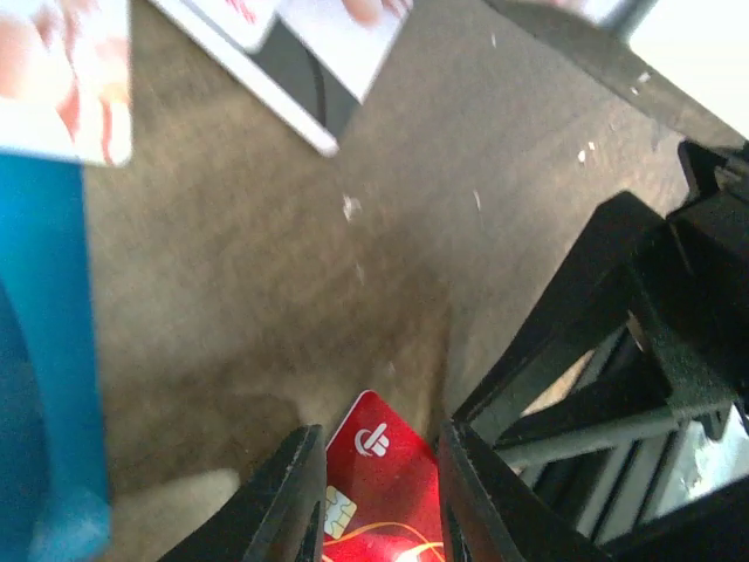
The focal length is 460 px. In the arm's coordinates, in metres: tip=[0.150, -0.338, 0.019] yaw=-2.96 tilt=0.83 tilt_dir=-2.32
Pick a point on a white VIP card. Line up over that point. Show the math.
White VIP card: at (246, 22)
Going straight down, the gripper lands at: (344, 438)
Offset right in the image: about -0.025 m
Offset up in the image: about 0.085 m
Image right, in the arm's axes = (cos(yaw), sin(yaw)) = (cos(-2.96), sin(-2.96)) = (-0.984, -0.181)
Image up, in the arm's axes = (-sin(yaw), cos(yaw)) = (0.181, -0.984)
Move = offset right * image right + offset up * image up = -0.025 * (-0.984, -0.181) + 0.085 * (0.181, -0.984) = (0.040, -0.079) m
New position = tip + move = (0.150, -0.338) + (0.040, -0.079) = (0.190, -0.417) m
Distance to move = sqrt(0.040^2 + (-0.079)^2) = 0.089 m
Lined up already (within 0.02 m)? 0.089 >= 0.02, so no
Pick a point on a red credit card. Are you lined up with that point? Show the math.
Red credit card: at (383, 486)
Going straight down, the gripper lands at: (344, 438)
Offset right in the image: about 0.011 m
Offset up in the image: about -0.014 m
Image right, in the arm's axes = (cos(yaw), sin(yaw)) = (cos(-2.96), sin(-2.96)) = (-0.984, -0.181)
Image up, in the arm's axes = (-sin(yaw), cos(yaw)) = (0.181, -0.984)
Move = offset right * image right + offset up * image up = 0.011 * (-0.984, -0.181) + (-0.014) * (0.181, -0.984) = (-0.013, 0.012) m
New position = tip + move = (0.150, -0.338) + (-0.013, 0.012) = (0.137, -0.326) m
Distance to move = sqrt((-0.013)^2 + 0.012^2) = 0.018 m
Lined up (within 0.02 m)? 0.018 < 0.02, so yes
